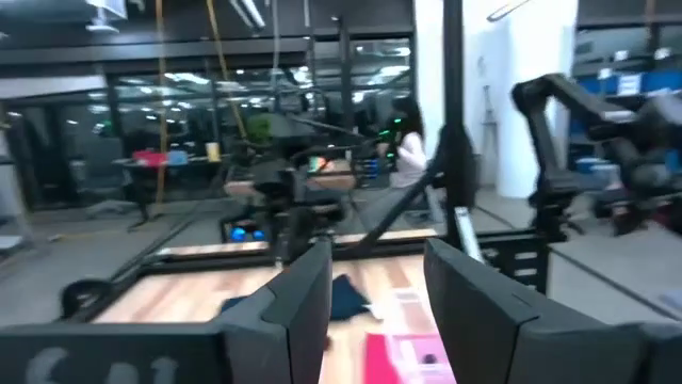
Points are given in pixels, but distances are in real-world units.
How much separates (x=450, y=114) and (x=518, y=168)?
368.2 cm

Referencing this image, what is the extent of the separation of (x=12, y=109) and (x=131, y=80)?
4.379ft

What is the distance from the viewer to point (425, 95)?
15.215 ft

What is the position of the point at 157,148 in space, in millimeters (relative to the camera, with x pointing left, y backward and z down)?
(2191, -4012, -545)

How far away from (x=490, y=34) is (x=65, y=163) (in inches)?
211.89

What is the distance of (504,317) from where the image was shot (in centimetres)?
6.1

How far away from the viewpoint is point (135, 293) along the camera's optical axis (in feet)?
2.243

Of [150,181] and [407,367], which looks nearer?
[407,367]

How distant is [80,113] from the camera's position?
4.007 metres

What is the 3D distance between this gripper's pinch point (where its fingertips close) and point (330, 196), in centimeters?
42.4

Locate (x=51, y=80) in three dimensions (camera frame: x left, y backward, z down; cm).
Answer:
(329.6, -384.2, -129.2)

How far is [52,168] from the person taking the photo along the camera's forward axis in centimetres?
407.1

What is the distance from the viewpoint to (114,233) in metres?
3.782

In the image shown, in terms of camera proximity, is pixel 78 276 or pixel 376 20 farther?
pixel 376 20

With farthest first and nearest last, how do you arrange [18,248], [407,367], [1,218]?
[1,218], [18,248], [407,367]

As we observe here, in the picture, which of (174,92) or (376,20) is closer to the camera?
(174,92)

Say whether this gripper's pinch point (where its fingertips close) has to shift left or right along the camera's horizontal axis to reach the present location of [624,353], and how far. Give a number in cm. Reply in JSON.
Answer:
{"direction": "right", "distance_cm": 2.1}

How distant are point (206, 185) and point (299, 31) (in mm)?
2195

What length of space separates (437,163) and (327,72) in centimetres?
358.9

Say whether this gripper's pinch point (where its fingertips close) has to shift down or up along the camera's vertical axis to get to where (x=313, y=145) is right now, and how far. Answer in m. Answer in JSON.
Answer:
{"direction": "up", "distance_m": 0.102}

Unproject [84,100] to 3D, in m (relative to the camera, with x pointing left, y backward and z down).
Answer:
(3.032, -3.985, -1.104)

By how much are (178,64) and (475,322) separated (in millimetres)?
4671

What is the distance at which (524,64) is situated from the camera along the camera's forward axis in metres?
3.946

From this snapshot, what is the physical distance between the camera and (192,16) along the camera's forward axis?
13.023 ft

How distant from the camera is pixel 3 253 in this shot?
3.051 m

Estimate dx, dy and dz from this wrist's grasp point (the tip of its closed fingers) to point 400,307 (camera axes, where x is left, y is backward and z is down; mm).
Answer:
(-83, -470, 170)

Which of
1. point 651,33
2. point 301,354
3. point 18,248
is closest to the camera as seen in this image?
point 301,354
